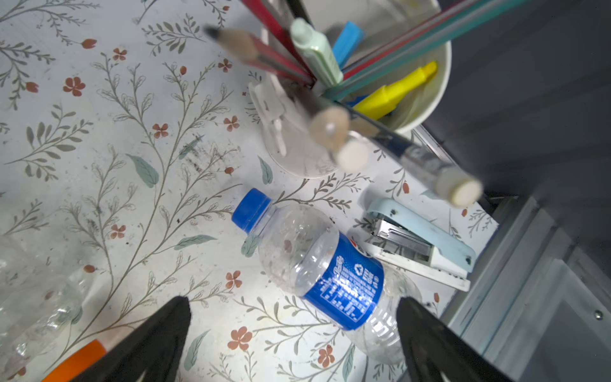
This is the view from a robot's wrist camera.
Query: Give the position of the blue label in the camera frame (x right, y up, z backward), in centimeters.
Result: (3.5, -6.5, -14.0)
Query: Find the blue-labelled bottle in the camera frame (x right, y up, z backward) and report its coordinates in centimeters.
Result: (1.3, -4.8, -14.4)
